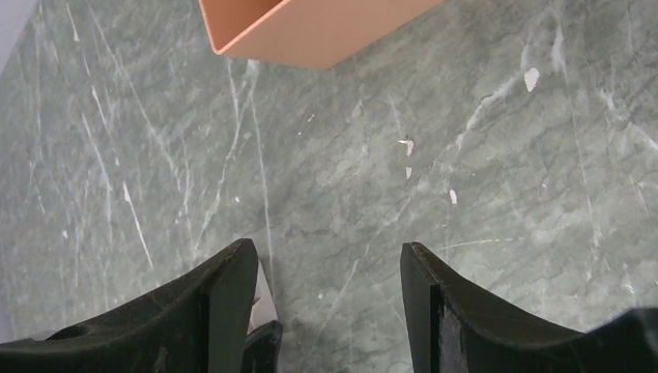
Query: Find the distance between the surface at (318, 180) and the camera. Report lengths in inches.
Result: 12.6 inches
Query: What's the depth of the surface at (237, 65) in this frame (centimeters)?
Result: 35.8 centimeters
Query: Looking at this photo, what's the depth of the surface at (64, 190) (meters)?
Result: 0.581 meters
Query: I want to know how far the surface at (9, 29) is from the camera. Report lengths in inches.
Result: 23.8 inches
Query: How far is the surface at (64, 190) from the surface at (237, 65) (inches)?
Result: 14.2 inches
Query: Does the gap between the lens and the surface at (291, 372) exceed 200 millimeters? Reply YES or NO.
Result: YES
